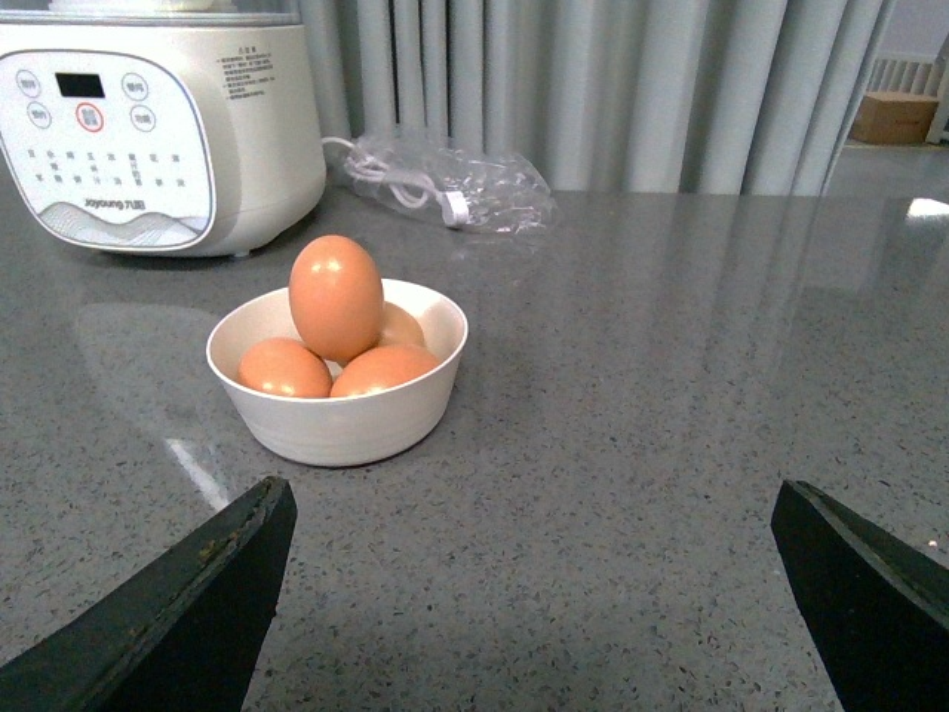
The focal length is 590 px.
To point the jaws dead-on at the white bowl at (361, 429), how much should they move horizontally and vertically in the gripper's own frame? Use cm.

left: 5.5 and down: 7.5

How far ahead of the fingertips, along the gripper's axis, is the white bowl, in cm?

12.0

